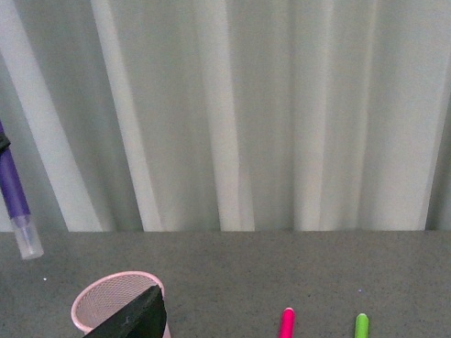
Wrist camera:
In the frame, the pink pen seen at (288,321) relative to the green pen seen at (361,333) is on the left.
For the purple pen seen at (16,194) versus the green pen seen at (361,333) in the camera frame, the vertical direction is up.
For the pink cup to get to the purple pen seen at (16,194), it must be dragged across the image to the left.
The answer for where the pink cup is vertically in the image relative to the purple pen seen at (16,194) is down.
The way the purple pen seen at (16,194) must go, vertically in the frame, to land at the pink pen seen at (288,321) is down.
